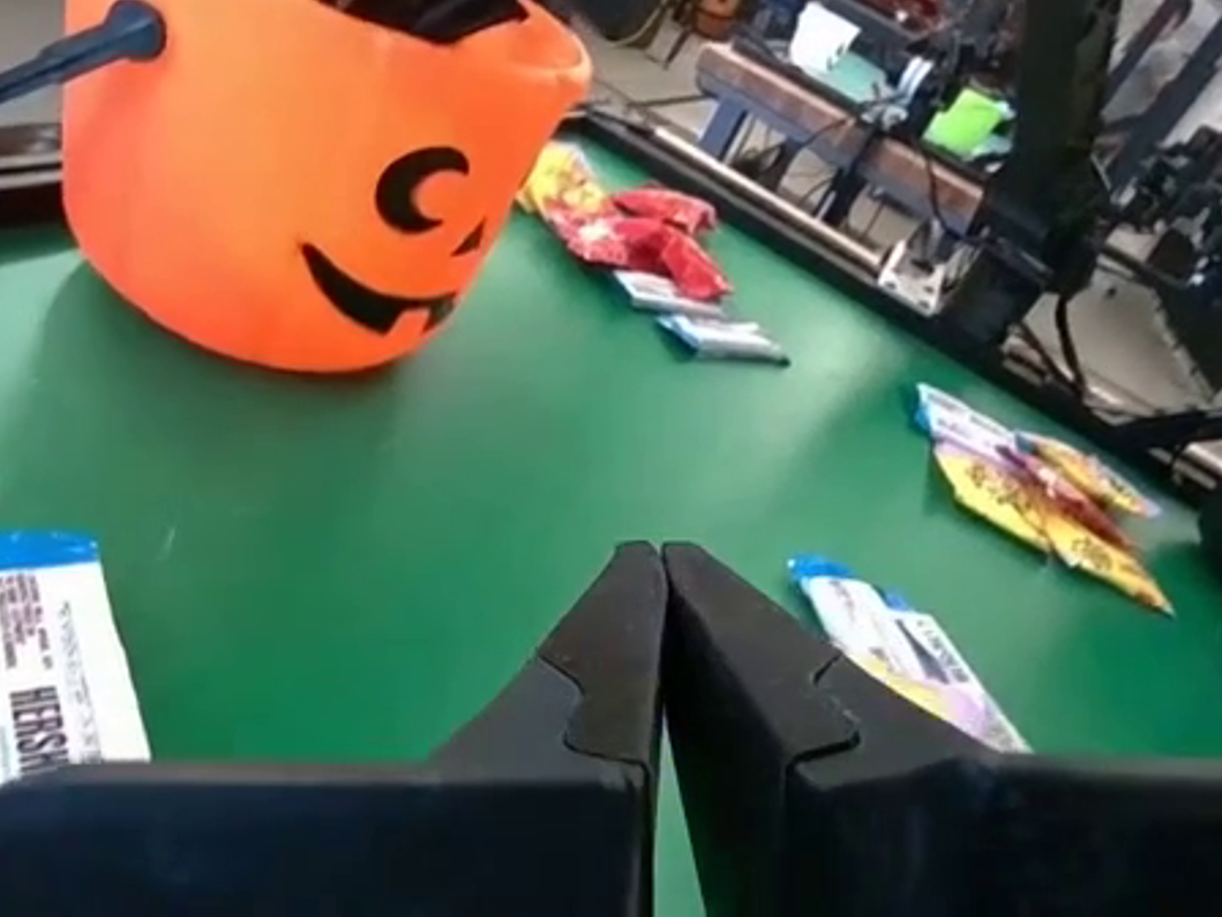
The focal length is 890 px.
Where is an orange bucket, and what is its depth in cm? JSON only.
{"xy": [298, 156], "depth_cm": 25.2}
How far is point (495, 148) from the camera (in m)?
0.28
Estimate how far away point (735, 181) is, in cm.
80.5
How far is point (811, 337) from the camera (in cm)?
59.3
